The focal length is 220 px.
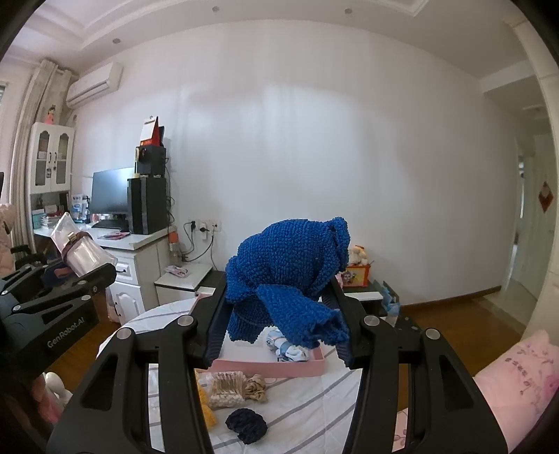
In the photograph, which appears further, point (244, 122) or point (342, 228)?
point (244, 122)

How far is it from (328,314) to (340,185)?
1.451 metres

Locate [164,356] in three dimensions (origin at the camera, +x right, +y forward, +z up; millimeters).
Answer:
(-37, 53, -42)

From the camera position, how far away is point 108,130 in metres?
1.369

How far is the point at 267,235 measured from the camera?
0.096m

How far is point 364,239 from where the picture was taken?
4.892 feet

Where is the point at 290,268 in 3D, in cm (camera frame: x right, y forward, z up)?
(0.6, 9.0, -1.8)

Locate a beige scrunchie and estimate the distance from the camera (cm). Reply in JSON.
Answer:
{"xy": [255, 387], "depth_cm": 27.0}

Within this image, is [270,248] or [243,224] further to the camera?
[243,224]

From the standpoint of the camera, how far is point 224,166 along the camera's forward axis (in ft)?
4.637

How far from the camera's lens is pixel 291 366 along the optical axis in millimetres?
312

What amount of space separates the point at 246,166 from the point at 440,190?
5.153ft

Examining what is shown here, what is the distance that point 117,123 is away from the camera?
136.1 centimetres

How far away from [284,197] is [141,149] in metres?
1.031

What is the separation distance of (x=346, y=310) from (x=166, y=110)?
5.926ft

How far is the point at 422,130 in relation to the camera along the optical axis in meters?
1.335

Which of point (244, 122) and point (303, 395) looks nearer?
point (303, 395)

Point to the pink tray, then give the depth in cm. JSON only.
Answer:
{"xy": [269, 366], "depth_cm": 31.0}

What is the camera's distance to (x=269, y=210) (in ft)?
4.797
